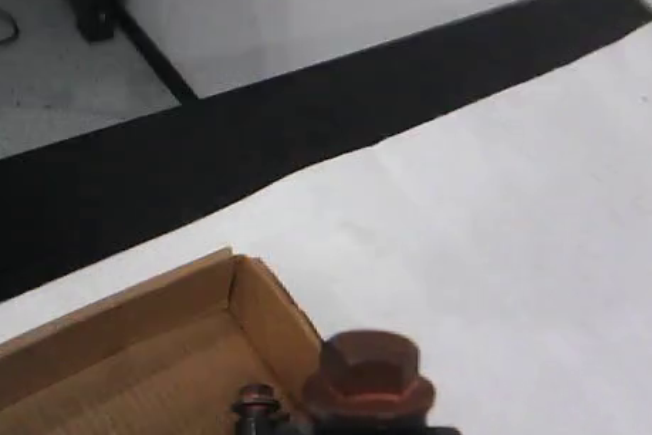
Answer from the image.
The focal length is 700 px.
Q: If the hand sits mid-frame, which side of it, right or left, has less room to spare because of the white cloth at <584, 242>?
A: right
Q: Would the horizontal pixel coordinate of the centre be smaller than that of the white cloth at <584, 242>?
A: yes
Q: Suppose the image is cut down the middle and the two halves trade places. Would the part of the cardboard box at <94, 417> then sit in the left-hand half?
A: no
